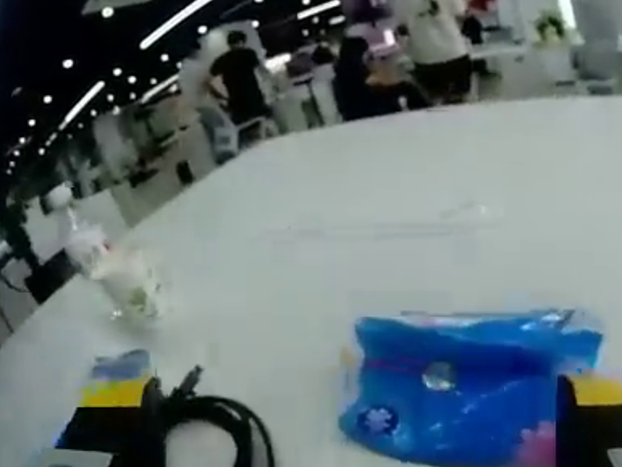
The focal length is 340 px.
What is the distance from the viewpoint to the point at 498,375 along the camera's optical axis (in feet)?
0.46

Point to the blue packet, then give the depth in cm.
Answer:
(470, 385), 14.6 cm

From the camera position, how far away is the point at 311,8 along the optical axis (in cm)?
431.1

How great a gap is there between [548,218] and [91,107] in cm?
565.9

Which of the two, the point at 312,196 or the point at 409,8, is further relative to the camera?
the point at 409,8

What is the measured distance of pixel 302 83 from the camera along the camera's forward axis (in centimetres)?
338.6

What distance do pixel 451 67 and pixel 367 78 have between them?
618mm

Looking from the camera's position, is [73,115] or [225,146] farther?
[73,115]

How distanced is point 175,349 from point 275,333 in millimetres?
104

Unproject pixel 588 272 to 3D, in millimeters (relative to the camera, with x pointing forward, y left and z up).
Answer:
(191, -204, -30)

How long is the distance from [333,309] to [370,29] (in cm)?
321.0

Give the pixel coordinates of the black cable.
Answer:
(212,458)

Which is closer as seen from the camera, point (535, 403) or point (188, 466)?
point (535, 403)

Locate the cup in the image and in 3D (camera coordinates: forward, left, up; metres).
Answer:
(133,285), at (0.306, 0.178, -0.050)

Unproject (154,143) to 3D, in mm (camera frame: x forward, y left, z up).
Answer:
(4690, 2406, 1346)

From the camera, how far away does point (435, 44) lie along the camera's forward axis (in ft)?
6.62

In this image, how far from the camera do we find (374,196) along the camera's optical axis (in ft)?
1.44

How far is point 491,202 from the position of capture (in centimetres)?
32.7

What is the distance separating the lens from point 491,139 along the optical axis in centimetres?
49.3

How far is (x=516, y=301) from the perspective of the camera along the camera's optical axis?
0.667 feet
